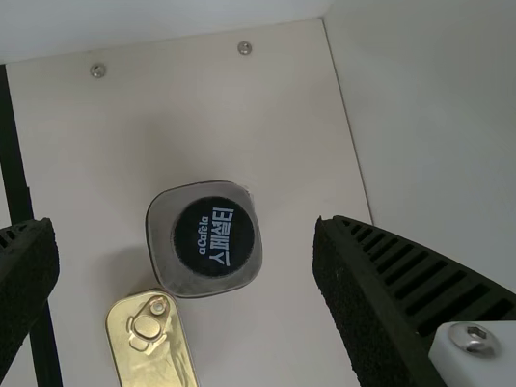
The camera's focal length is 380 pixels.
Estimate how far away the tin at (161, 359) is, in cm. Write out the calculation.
Physical span ≈ 5.4 cm
Opposite edges: (117, 371), (189, 352)
Span in pixels = √((189 − 117)² + (371 − 352)²) = 74 px
Depth = focal length × physical span / span in pixels = 380 × 5.4 / 74 = 27.7 cm
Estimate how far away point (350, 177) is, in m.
0.359
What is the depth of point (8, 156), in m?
0.328
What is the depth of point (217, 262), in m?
0.175
